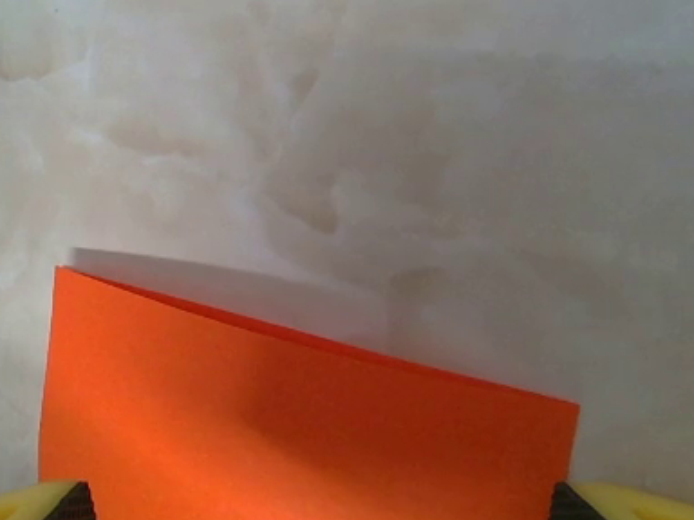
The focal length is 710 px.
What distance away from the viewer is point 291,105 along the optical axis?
4.36 inches

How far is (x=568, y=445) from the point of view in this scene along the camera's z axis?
94 millimetres

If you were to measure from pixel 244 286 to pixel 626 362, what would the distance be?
5.9 centimetres

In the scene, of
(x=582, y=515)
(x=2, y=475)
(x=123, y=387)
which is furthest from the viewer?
(x=2, y=475)

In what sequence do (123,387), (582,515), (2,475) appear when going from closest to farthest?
(582,515) → (123,387) → (2,475)

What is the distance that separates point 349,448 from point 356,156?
0.044 meters

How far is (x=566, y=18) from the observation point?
9.1 cm

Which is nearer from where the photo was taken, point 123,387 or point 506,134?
point 506,134

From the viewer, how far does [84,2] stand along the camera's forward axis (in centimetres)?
13.0

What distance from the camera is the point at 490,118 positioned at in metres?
0.096

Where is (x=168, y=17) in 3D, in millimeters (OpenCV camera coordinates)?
(-31, -42, 121)

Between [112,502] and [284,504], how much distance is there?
0.128ft

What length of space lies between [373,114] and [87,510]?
0.067m

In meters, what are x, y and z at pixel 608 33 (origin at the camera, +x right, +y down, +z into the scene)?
(0.032, -0.028, 0.089)

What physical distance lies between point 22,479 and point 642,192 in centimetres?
13.3

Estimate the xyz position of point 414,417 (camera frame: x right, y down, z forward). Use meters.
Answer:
(0.010, 0.023, 0.103)

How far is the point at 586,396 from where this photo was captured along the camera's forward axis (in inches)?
3.67

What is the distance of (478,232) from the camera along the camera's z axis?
0.323 ft

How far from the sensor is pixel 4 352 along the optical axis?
5.85 inches

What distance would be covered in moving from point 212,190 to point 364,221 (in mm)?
29

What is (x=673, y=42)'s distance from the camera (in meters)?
0.085
